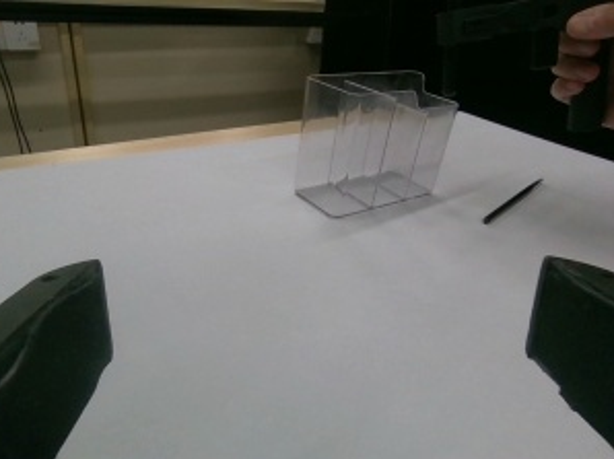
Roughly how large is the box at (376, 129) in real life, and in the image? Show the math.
Real size ≈ 11.7 cm
Edges: (376, 73), (376, 206)
Size in the image = 206 - 73 = 133 px
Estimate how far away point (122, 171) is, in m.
0.41
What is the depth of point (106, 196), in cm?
36.3
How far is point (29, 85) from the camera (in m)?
1.27
